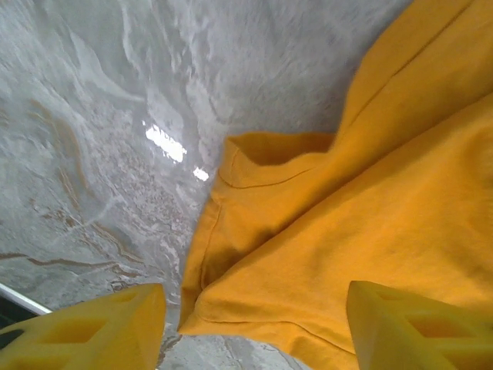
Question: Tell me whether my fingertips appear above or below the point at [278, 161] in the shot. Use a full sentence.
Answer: In the shot, the fingertips are below the point at [278, 161].

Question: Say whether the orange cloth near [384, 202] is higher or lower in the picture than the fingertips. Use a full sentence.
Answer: The orange cloth near [384, 202] is higher in the picture.

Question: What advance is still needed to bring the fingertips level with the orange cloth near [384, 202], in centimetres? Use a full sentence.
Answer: The along-axis distance from the fingertips to the orange cloth near [384, 202] works out to 4.4 centimetres.

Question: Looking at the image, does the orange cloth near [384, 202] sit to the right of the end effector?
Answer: yes

